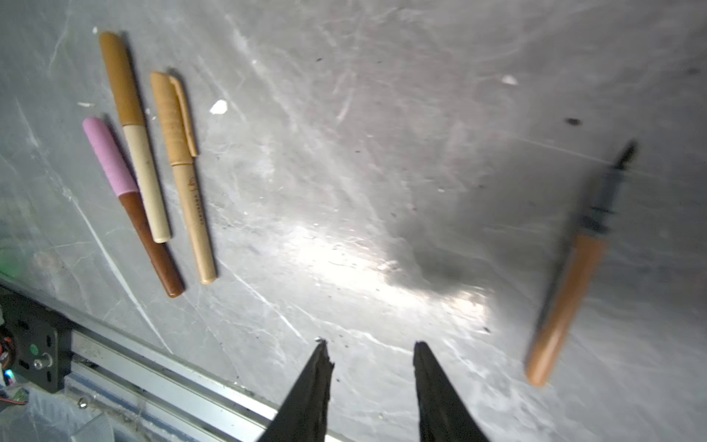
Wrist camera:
> An instruction says 'move ___ from the orange-brown plastic barrel seen at <590, 246> to reach the pink cap seen at <97, 131>' in the camera's view. Which word would make it wrong, right or left?
Right
> If you tore the picture into two strips with a vertical tear separating the brown cap seen at <116, 60> from the orange-brown plastic barrel seen at <590, 246>, which strip would the brown cap seen at <116, 60> be on, the left or right strip?
Left
> Switching sharp focus from the orange-brown plastic barrel seen at <590, 246> to the pink cap seen at <97, 131>, should the focus distance move nearer or farther?
Farther
> Assuming grippers parked at each side edge of the image and the closer one picks things up, will the right gripper pick up the pink cap seen at <97, 131>?
No
